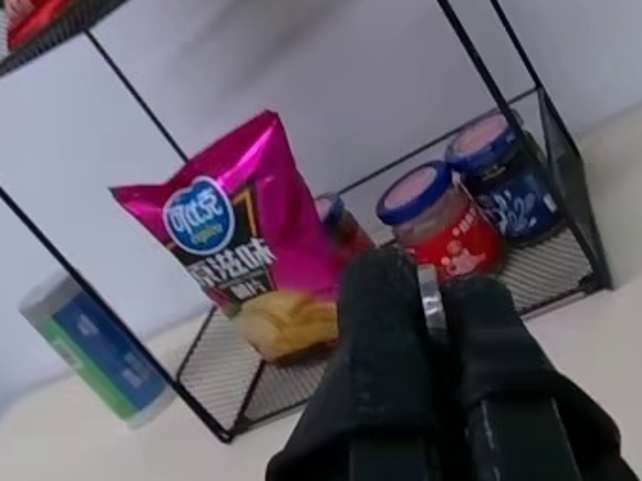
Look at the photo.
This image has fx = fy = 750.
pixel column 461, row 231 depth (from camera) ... 51.8 cm
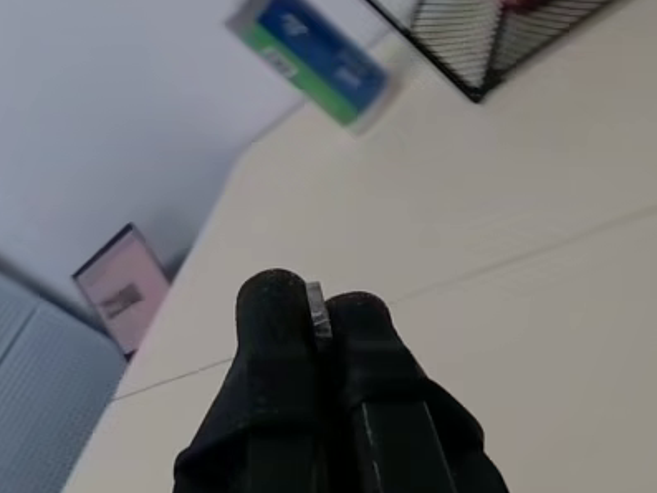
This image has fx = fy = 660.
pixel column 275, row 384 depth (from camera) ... 7.2 cm
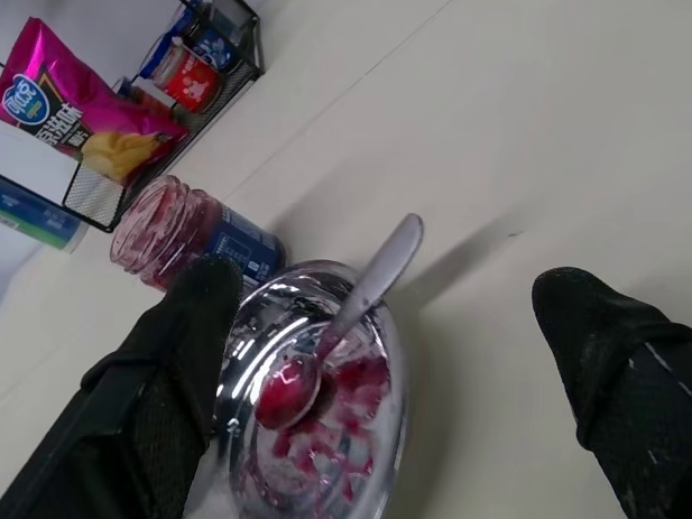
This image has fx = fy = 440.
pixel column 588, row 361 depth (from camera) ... 7.8 cm
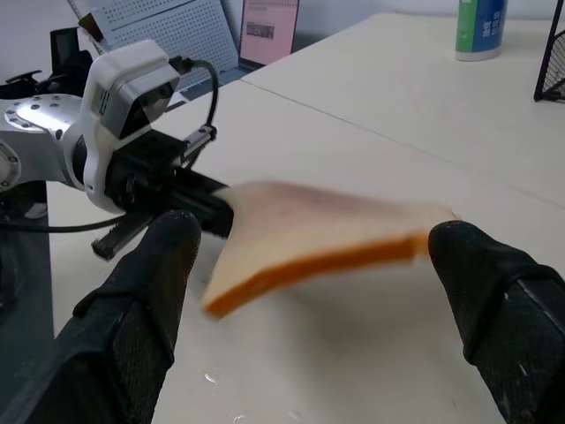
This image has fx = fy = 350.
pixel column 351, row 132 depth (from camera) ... 45.1 cm
